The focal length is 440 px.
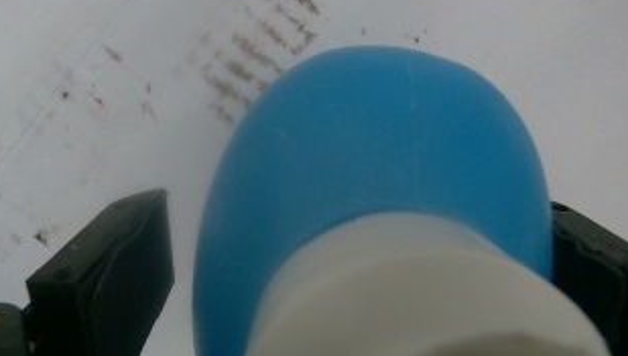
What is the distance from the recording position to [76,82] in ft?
0.69

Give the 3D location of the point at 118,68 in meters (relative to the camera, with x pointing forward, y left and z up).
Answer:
(0.208, 0.095, 0.053)

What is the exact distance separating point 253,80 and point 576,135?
6.36 inches

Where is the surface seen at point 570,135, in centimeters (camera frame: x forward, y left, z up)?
(22.5, -12.6, 2.1)

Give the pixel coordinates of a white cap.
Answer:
(427,330)

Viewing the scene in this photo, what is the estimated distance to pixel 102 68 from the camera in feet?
0.68

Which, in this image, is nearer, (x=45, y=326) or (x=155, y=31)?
(x=45, y=326)

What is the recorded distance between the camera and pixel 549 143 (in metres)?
0.23

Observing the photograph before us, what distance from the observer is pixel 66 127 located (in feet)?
0.70

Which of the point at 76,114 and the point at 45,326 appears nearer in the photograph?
the point at 45,326

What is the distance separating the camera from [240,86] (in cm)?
21.3

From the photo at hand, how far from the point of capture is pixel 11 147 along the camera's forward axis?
213mm

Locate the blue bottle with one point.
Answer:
(366, 155)

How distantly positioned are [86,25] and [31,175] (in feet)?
0.27

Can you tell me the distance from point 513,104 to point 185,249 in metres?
0.18

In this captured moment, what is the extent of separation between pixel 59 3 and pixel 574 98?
0.823 feet

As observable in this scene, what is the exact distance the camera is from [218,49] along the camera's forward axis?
0.21 m

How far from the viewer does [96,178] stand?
0.22 metres
